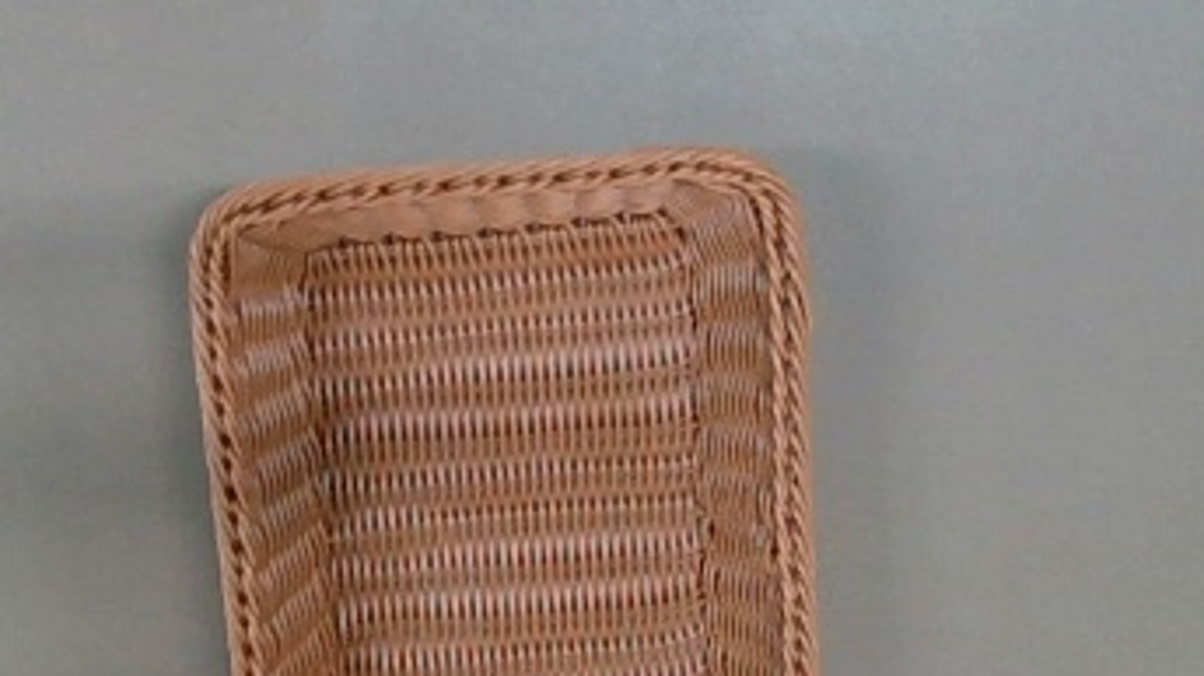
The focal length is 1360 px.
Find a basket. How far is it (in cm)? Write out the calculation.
Position in the image: (505, 390)
Endpoints: (226, 576), (805, 534)
Size in the image = √((805 − 226)² + (576 − 534)²) = 581 px
Real size ≈ 23.9 cm
Distance from the camera = focal length × real size ÷ size in the image = 1360 × 23.9 ÷ 581 = 55.9 cm
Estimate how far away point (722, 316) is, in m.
0.585
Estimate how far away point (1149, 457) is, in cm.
61.9
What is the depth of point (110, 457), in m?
0.609
